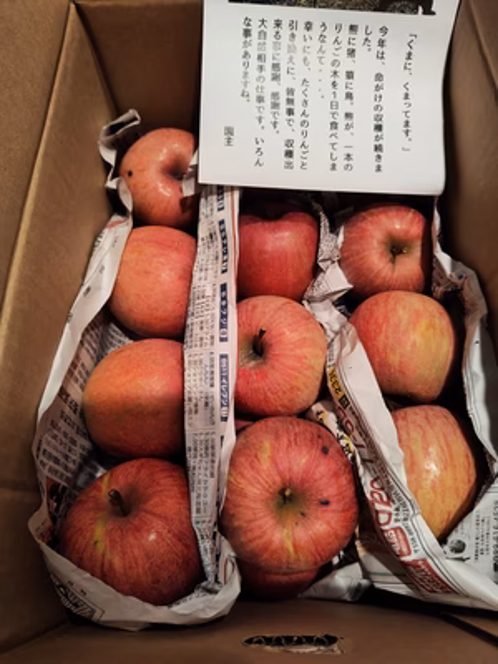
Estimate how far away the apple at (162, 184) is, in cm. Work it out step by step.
Opposite edges: (160, 128), (160, 225)
Actual span ≈ 9.3 cm
Span in the image = 225 − 128 = 97 px
Focal length ≈ 440 px
Depth = focal length × actual span / span in the image = 440 × 9.3 / 97 = 42.2 cm
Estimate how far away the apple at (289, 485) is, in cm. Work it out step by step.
Opposite edges: (289, 417), (289, 574)
Actual span ≈ 10.4 cm
Span in the image = 574 − 417 = 157 px
Depth = focal length × actual span / span in the image = 440 × 10.4 / 157 = 29.1 cm
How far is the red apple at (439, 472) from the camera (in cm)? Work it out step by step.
Opposite edges: (415, 405), (444, 537)
Actual span ≈ 9.8 cm
Span in the image = √((444 − 415)² + (537 − 405)²) = 135 px
Depth = focal length × actual span / span in the image = 440 × 9.8 / 135 = 31.9 cm
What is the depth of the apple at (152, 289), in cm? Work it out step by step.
Opposite edges: (152, 226), (152, 337)
Actual span ≈ 9.2 cm
Span in the image = 337 − 226 = 111 px
Depth = focal length × actual span / span in the image = 440 × 9.2 / 111 = 36.5 cm
